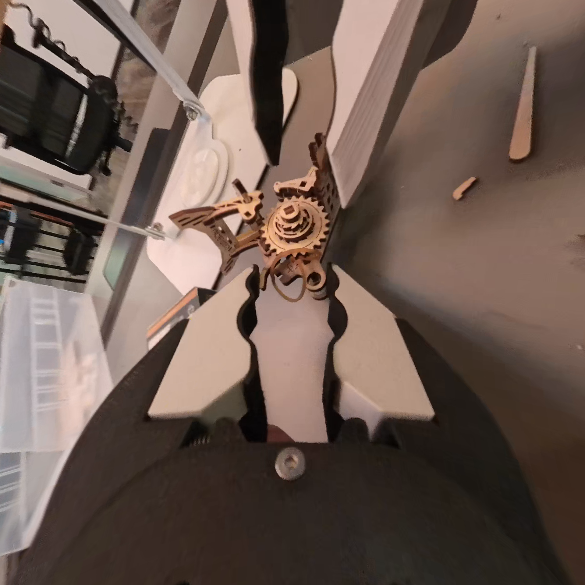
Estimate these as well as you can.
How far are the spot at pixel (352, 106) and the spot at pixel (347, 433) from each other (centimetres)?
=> 8.9 centimeters
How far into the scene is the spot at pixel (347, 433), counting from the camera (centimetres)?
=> 5.7 centimeters
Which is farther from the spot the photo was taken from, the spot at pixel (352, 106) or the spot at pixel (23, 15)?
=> the spot at pixel (23, 15)
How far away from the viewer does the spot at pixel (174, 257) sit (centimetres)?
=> 27.8 centimeters
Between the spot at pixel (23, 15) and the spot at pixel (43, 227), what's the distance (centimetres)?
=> 207.6 centimeters
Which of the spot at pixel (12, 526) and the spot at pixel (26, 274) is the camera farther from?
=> the spot at pixel (26, 274)
